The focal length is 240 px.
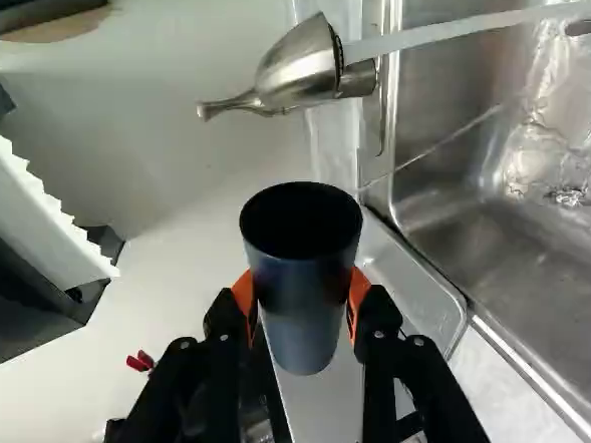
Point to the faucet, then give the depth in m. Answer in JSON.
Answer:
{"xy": [307, 67], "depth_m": 0.166}

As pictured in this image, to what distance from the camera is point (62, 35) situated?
33.3cm

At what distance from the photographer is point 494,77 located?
365 millimetres

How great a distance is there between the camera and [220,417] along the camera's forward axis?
0.282 ft

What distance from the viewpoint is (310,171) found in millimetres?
555

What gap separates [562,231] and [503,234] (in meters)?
0.076

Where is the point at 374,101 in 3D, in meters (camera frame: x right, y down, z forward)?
(0.126, -0.190, 0.393)

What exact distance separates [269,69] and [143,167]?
0.363 metres

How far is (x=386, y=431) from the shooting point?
0.261ft

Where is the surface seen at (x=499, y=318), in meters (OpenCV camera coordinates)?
(0.270, 0.129, 0.302)

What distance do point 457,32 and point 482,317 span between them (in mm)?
343

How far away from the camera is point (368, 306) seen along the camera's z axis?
0.138m

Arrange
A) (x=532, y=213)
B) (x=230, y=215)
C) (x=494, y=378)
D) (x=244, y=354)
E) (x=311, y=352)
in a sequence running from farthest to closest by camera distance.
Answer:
(x=230, y=215) → (x=532, y=213) → (x=494, y=378) → (x=311, y=352) → (x=244, y=354)

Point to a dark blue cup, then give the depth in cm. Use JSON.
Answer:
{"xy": [301, 332], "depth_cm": 14.6}

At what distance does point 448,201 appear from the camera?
45.8 cm

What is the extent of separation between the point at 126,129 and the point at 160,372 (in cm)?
43.5

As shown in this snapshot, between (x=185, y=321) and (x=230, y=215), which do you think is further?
(x=185, y=321)

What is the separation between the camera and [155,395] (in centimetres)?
9.4

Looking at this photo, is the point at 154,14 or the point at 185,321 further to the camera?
the point at 185,321
